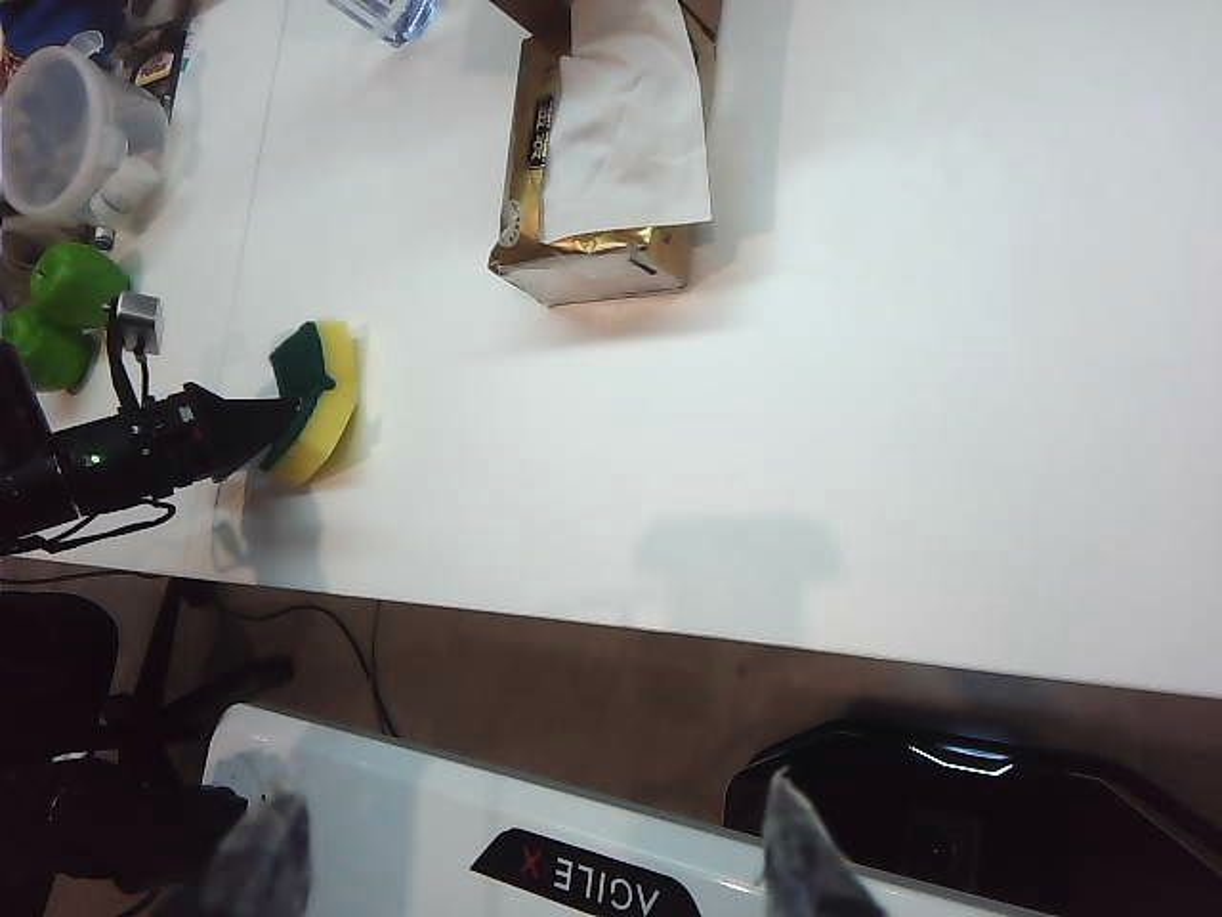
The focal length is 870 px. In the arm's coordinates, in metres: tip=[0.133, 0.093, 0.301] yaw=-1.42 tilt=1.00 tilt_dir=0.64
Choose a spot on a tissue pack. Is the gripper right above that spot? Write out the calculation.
Tissue pack: pixel (642, 258)
Where the gripper would land: (1065, 745)
Offset right in the picture ~ -0.153 m
Offset up in the picture ~ 0.219 m
Picture right, in the arm's axes = (cos(yaw), sin(yaw)) = (cos(-1.42), sin(-1.42)) = (0.150, -0.989)
Picture up, in the arm's axes = (-sin(yaw), cos(yaw)) = (0.989, 0.150)
Move = offset right * picture right + offset up * picture up = -0.153 * (0.150, -0.989) + 0.219 * (0.989, 0.150) = (0.194, 0.184) m
Target = tip + move = (0.133, 0.093) + (0.194, 0.184) = (0.327, 0.277) m
Distance to move = sqrt(0.194**2 + 0.184**2) = 0.267 m
Lined up (within 0.02 m)? 0.267 >= 0.02, so no
